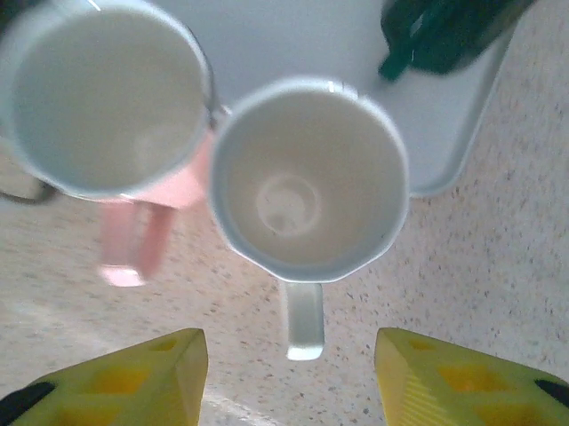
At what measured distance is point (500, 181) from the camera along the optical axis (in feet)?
0.87

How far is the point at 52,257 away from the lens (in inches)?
9.24

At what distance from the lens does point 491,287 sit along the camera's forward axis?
25.6 cm

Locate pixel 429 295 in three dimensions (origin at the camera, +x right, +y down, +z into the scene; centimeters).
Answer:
(10.5, 5.7, 25.2)

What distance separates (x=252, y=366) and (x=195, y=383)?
0.552ft

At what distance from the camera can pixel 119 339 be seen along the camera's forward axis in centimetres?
23.3

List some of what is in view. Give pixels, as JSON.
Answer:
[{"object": "white mug", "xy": [311, 177]}]

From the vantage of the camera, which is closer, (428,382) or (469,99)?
(428,382)

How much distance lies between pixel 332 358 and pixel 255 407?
0.06 metres

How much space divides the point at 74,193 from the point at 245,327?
0.15 metres

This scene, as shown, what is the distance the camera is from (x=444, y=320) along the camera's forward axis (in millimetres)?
251

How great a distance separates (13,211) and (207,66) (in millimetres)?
190

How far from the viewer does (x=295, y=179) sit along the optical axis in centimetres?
25.3

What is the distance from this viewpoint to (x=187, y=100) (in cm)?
15.5

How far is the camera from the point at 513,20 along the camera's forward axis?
21.2cm

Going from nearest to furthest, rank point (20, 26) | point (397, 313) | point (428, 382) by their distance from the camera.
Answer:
point (428, 382) → point (20, 26) → point (397, 313)

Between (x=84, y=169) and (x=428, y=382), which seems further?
(x=84, y=169)

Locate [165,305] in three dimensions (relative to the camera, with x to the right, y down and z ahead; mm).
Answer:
(-82, 61, 238)
